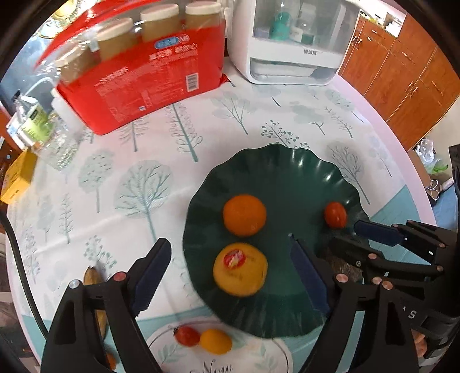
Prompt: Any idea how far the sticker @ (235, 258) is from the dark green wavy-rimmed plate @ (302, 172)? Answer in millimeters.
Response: From the sticker @ (235, 258) to the dark green wavy-rimmed plate @ (302, 172) it is 151 millimeters.

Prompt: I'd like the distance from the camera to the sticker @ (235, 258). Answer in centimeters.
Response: Along the camera's viewing axis, the sticker @ (235, 258) is 14.8 centimeters out.

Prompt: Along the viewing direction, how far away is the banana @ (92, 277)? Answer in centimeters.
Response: The banana @ (92, 277) sits 15.6 centimeters from the camera.

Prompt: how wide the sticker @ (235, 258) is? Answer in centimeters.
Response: The true width of the sticker @ (235, 258) is 1.9 centimeters.

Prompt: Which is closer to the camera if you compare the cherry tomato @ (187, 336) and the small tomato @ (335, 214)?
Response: Checking the cherry tomato @ (187, 336) against the small tomato @ (335, 214), the one with less depth is the cherry tomato.

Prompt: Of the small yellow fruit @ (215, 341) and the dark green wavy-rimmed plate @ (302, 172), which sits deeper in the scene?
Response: Of the small yellow fruit @ (215, 341) and the dark green wavy-rimmed plate @ (302, 172), the camera is farther from the dark green wavy-rimmed plate.

